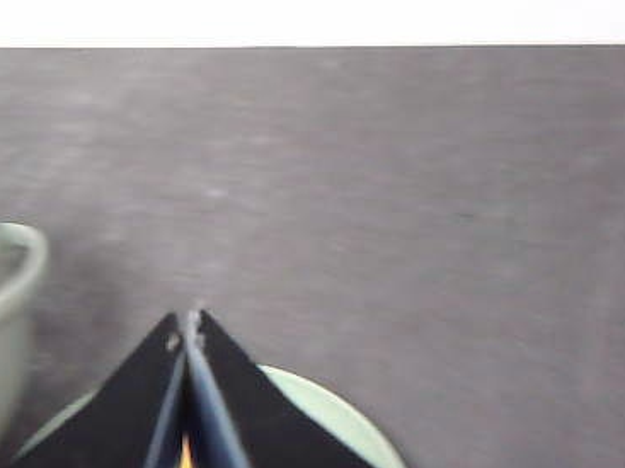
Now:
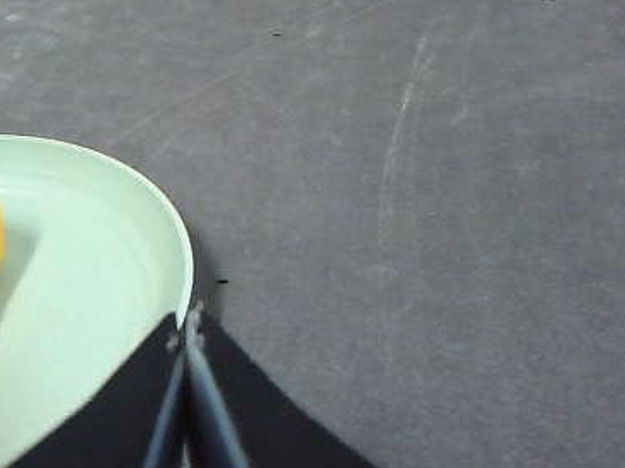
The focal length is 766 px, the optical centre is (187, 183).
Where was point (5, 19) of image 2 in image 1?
[209, 195]
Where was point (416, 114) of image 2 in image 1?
[614, 325]
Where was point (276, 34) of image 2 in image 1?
[464, 215]
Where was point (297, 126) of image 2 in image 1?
[496, 337]
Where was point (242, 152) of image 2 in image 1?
[446, 367]
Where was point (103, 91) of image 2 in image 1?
[306, 285]
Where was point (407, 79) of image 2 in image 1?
[602, 277]
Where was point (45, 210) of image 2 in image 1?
hidden
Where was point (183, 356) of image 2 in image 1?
on the gripper
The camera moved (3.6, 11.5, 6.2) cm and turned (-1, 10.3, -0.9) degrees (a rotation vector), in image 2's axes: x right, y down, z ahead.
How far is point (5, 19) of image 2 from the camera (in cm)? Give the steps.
In image 1: (209, 195)
Lens distortion: small
Without the rotation = (209, 195) rotated by (1, -10.3, 0.9) degrees = (70, 181)
Disparity in y = 181 - 19 = 162 px
Pixels from centre = 181 - 183 = -2 px
Depth = (focal length * move down - pixels from centre * move ahead) / disparity = (766 * 11.5 - (-2) * 6.2) / 162 = (8809 - (-12.4)) / 162 = 8821.4 / 162 = 54.5 cm
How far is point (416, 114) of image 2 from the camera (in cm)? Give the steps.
In image 1: (614, 325)
Lens distortion: small
Without the rotation = (614, 325) rotated by (1, -10.3, 0.9) degrees = (445, 306)
Disparity in y = 306 - 114 = 192 px
Pixels from centre = 306 - 183 = 123 px
Depth = (focal length * move down - pixels from centre * move ahead) / disparity = (766 * 11.5 - 123 * 6.2) / 192 = (8809 - 762.6) / 192 = 8046.4 / 192 = 41.9 cm
